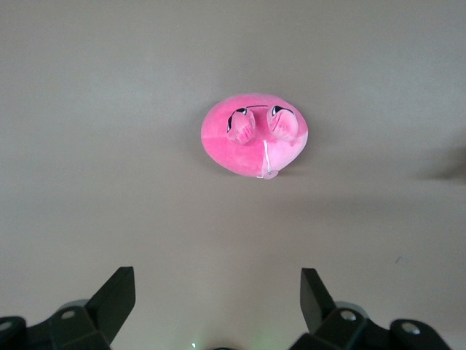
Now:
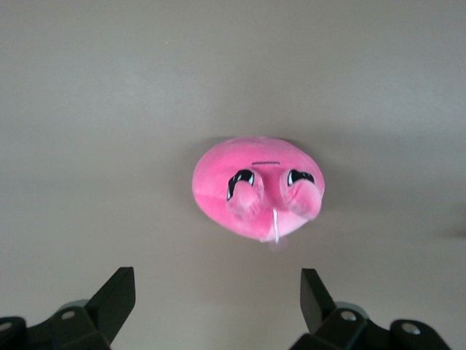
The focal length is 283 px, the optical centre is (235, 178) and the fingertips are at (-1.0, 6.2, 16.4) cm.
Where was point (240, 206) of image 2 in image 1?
[235, 130]
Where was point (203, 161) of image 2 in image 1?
[209, 114]
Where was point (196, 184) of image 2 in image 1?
[203, 132]
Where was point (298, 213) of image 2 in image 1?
[281, 135]
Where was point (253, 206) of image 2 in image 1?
[245, 129]
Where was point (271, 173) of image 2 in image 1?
[261, 113]
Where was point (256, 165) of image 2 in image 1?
[249, 108]
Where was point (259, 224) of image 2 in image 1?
[254, 156]
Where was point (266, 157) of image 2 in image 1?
[257, 102]
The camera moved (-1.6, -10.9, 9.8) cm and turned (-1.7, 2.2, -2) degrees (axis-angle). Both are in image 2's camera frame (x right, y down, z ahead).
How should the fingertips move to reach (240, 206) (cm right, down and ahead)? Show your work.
In image 1: (235, 130)
Lens distortion: small
With the camera's turn undone = (235, 130) rotated by (1.7, -2.2, 2) degrees = (226, 121)
Disparity in y = 121 - 206 = -85 px
Pixels from centre = 121 - 178 = -57 px
Depth = (focal length * move down - pixels from centre * move ahead) / disparity = (283 * (-10.9) - (-57) * 9.8) / (-85) = (-3084.7 - (-558.6)) / (-85) = -2526.1 / (-85) = 29.7 cm
Right of the camera = (x - centre x) * depth / focal length = (240 - 235) * 29.7 / 283 = 0.5 cm
Down from the camera = (y - centre y) * depth / focal length = (206 - 178) * 29.7 / 283 = 2.9 cm
Offset = (right, down, depth) - fingertips = (0.5, 2.9, 29.7) - (-1.0, 6.2, 16.4) = (1.5, -3.3, 13.3) cm
Is that point where the fingertips would close? no
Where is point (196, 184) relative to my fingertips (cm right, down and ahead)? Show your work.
In image 1: (203, 132)
Lens distortion: small
With the camera's turn undone = (203, 132) rotated by (1.7, -2.2, 2) degrees = (194, 122)
Disparity in y = 122 - 184 = -62 px
Pixels from centre = 122 - 178 = -56 px
Depth = (focal length * move down - pixels from centre * move ahead) / disparity = (283 * (-10.9) - (-56) * 9.8) / (-62) = (-3084.7 - (-548.8)) / (-62) = -2535.9 / (-62) = 40.9 cm
Right of the camera = (x - centre x) * depth / focal length = (196 - 235) * 40.9 / 283 = -5.6 cm
Down from the camera = (y - centre y) * depth / focal length = (184 - 178) * 40.9 / 283 = 0.9 cm
Offset = (right, down, depth) - fingertips = (-5.6, 0.9, 40.9) - (-1.0, 6.2, 16.4) = (-4.6, -5.3, 24.5) cm
Is that point where the fingertips would close? no
